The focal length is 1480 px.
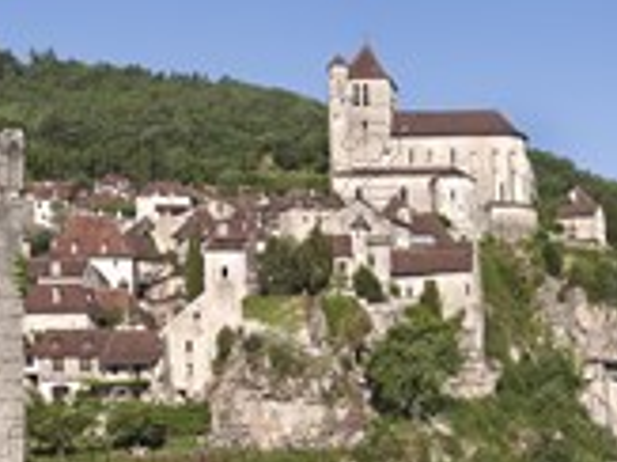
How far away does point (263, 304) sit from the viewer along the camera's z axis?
220 ft

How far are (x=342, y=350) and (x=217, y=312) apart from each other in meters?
5.89

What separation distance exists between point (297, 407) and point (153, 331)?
11408 mm

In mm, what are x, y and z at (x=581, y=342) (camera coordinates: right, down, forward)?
(14329, 5924, 78241)

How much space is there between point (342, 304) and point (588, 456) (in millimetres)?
14374

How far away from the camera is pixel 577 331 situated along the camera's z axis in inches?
3087

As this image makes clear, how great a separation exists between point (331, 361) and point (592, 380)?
19.0 metres

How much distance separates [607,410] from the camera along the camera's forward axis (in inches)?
3011

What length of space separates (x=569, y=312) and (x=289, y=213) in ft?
51.7

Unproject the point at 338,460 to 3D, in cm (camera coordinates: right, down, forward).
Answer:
(120, 909, 5822)

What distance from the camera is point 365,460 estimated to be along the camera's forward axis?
58632mm

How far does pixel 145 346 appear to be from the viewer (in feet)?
221

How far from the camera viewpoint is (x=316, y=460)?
5710 cm

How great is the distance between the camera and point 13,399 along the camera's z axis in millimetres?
12347

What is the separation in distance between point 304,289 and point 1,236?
56006mm

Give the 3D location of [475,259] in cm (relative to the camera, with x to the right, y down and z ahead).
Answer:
(808, 142, 7236)

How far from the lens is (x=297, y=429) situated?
2396 inches

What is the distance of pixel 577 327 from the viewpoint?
7841 cm
